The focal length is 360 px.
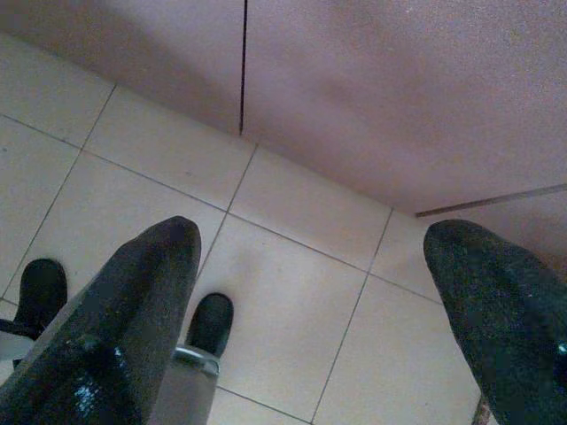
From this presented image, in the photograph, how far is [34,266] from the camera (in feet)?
2.058

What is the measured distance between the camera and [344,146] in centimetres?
48.8

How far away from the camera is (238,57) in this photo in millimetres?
380

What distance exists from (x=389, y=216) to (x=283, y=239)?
0.217 meters

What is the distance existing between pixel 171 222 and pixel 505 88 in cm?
26.6

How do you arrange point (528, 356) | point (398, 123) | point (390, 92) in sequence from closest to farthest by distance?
1. point (528, 356)
2. point (390, 92)
3. point (398, 123)

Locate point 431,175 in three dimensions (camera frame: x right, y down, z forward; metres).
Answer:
(0.189, -0.040, 0.455)

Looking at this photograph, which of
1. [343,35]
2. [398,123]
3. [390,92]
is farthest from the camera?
[398,123]

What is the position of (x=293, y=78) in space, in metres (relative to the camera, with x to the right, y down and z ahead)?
(0.010, -0.133, 0.369)

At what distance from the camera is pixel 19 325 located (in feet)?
1.597

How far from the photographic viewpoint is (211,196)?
68.4cm

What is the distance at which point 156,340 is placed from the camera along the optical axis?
6.9 cm

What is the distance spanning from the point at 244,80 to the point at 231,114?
13.7 centimetres

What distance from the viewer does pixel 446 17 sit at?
0.221 m

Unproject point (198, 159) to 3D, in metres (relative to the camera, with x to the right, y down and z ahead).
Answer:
(-0.163, -0.092, 0.689)

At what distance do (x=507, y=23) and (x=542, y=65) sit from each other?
41 mm

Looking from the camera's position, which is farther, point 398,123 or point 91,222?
point 91,222

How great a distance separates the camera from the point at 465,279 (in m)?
0.080

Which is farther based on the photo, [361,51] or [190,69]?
[190,69]

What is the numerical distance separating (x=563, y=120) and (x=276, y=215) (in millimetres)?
492

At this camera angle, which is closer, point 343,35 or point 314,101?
point 343,35

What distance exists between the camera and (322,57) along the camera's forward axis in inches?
12.35

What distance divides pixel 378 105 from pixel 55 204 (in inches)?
23.65
